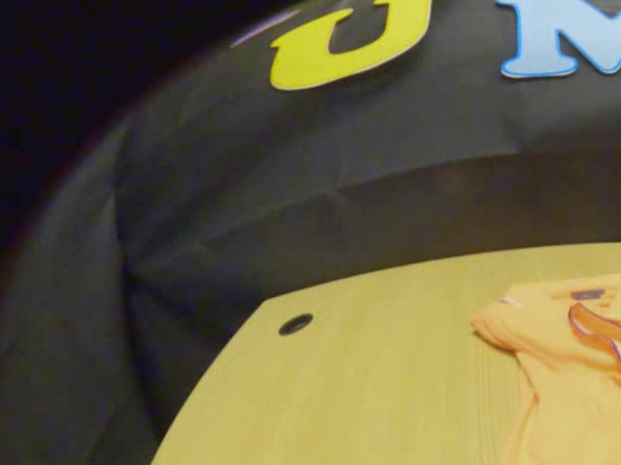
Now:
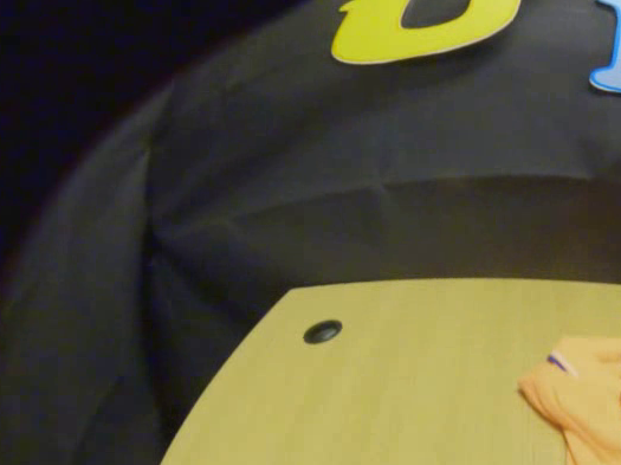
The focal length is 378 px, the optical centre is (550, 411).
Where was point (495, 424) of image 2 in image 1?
[451, 360]
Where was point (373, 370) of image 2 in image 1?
[341, 342]
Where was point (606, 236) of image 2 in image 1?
[543, 202]
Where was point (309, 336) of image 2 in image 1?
[283, 330]
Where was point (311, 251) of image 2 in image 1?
[280, 261]
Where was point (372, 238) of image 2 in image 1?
[332, 240]
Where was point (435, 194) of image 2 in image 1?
[383, 190]
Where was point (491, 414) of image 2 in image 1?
[448, 354]
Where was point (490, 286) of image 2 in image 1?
[445, 265]
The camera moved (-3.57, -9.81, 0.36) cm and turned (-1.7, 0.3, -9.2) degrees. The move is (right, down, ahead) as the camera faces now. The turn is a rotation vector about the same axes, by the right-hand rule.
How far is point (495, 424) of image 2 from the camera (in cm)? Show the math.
Same point in image 1: (451, 360)
Lens distortion: too large to triangulate
Depth: about 36.2 cm
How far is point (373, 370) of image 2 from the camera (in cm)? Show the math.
Same point in image 1: (341, 342)
Lens distortion: too large to triangulate
Depth: about 40.9 cm
